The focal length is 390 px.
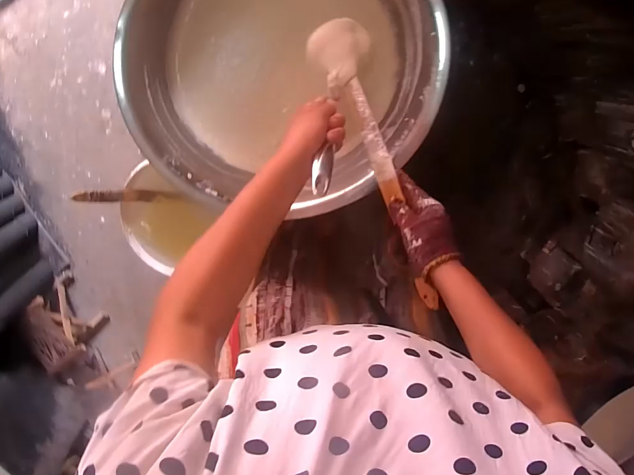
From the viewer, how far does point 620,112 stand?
32.90 inches

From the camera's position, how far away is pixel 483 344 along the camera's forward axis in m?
0.43

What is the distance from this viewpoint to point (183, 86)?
0.69 metres

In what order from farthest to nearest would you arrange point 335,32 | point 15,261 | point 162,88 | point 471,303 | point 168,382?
1. point 15,261
2. point 162,88
3. point 335,32
4. point 471,303
5. point 168,382

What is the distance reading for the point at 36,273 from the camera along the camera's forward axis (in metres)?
1.52

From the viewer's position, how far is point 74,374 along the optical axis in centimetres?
156.9

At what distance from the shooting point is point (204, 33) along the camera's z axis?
2.164ft

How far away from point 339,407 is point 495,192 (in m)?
1.59

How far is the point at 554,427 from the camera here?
297 millimetres

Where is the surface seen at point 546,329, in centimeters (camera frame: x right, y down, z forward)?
(73.5, 31.9, 108.6)

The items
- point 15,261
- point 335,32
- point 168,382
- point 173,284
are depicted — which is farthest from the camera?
point 15,261

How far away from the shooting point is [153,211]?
0.79 m

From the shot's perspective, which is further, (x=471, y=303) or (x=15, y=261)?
(x=15, y=261)

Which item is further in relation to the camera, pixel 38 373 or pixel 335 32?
pixel 38 373

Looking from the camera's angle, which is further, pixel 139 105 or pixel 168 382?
pixel 139 105

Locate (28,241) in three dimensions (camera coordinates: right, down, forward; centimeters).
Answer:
(-136.7, 5.8, 147.4)

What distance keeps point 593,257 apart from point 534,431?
3.502ft

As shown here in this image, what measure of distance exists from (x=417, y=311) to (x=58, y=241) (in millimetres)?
1634

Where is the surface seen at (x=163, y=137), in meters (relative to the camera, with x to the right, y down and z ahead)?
(-0.276, -0.173, 0.643)

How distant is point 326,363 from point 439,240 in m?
0.24

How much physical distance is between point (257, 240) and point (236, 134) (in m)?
0.40

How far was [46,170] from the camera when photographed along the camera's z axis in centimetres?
143.9

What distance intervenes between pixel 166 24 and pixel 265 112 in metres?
0.27
